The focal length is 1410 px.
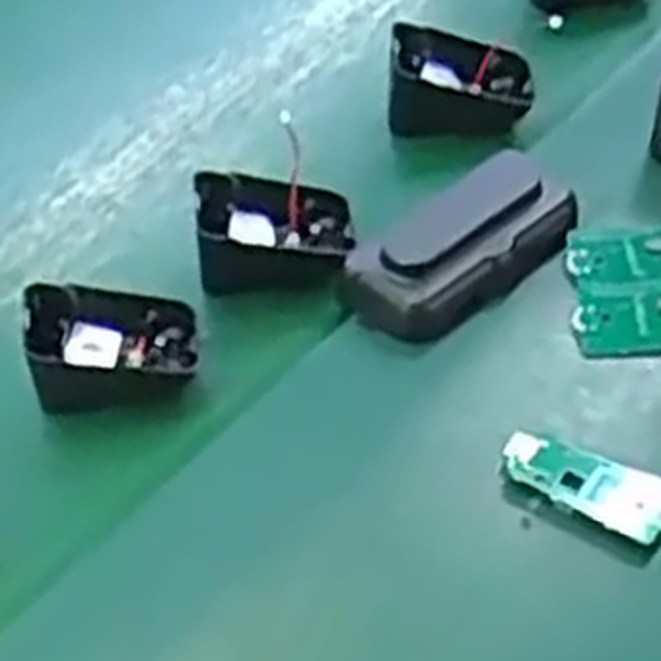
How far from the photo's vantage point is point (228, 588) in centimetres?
50.6

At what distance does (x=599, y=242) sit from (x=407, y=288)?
9.2 cm

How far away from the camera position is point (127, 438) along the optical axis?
0.563 m

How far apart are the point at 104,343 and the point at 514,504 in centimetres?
16.6

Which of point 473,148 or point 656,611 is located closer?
point 656,611

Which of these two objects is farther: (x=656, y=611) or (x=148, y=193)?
(x=148, y=193)

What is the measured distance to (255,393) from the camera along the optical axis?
1.901ft

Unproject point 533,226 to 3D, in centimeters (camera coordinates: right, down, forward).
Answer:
(8.5, -4.3, 59.8)

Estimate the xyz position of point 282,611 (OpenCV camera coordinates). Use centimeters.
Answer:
(-1.7, 10.1, 50.1)

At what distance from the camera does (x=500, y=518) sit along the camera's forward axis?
0.517 m

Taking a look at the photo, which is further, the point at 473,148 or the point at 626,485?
the point at 473,148

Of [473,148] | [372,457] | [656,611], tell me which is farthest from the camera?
[473,148]

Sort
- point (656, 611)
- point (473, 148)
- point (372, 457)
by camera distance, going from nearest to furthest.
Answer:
point (656, 611)
point (372, 457)
point (473, 148)

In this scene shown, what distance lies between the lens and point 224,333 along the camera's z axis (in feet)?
1.945

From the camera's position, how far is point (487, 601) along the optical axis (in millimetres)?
497

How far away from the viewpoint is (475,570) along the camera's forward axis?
0.504 metres

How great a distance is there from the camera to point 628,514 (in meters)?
0.511

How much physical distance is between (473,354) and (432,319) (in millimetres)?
22

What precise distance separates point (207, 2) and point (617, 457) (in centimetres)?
40.3

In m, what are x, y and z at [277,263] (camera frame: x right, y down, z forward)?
(-0.022, -0.028, 0.593)

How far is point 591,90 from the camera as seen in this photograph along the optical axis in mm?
704

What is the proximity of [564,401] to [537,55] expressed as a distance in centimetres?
20.7

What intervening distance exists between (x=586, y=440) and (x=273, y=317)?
143 millimetres
